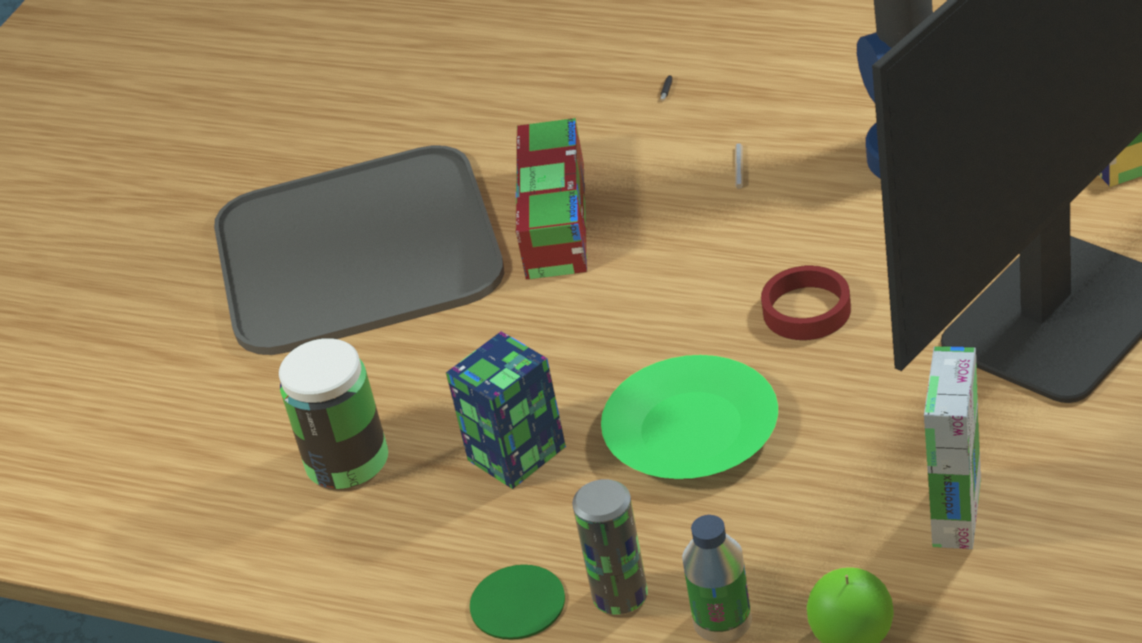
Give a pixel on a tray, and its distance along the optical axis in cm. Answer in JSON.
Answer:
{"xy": [356, 250], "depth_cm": 256.4}

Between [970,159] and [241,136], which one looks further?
[241,136]

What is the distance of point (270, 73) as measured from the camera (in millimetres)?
2873

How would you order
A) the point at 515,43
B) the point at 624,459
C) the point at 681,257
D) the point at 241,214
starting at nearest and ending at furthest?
the point at 624,459 < the point at 681,257 < the point at 241,214 < the point at 515,43

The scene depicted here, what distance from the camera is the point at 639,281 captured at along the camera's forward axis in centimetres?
245.1

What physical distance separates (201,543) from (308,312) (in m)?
0.345

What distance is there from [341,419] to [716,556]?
1.421 ft

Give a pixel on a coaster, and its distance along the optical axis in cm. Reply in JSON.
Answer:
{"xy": [517, 601], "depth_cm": 211.8}

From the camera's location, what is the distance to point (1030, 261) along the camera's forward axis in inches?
88.43

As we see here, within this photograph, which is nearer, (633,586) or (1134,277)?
(633,586)

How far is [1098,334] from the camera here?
2265 millimetres

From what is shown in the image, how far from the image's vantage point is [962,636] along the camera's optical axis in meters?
2.012

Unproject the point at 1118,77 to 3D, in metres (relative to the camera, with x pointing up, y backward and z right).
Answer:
(0.239, -2.199, 0.537)

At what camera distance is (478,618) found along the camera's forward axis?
211.0 cm

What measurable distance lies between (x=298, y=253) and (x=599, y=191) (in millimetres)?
352

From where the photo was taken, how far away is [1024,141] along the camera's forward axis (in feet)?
6.868

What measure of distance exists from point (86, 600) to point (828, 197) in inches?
36.21

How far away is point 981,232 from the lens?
2093 millimetres

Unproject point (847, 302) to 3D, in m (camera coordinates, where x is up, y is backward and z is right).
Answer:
(0.020, -2.342, 0.289)
